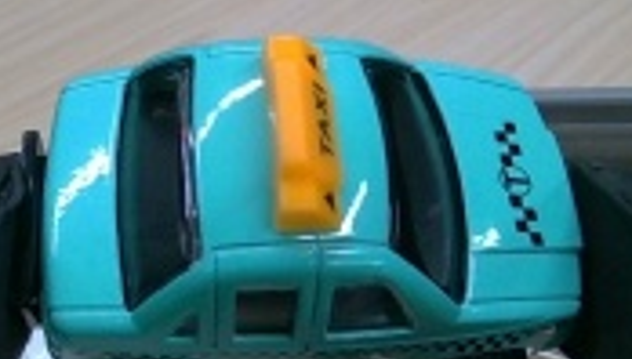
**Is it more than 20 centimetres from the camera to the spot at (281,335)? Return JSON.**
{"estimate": false}

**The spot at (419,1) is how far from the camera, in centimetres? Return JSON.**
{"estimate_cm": 45.1}

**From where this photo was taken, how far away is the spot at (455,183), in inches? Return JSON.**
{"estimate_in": 3.5}

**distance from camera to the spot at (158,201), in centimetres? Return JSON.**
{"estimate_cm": 8.3}

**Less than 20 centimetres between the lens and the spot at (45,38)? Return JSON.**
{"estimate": false}

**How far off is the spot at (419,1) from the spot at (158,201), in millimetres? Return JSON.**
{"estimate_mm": 389}

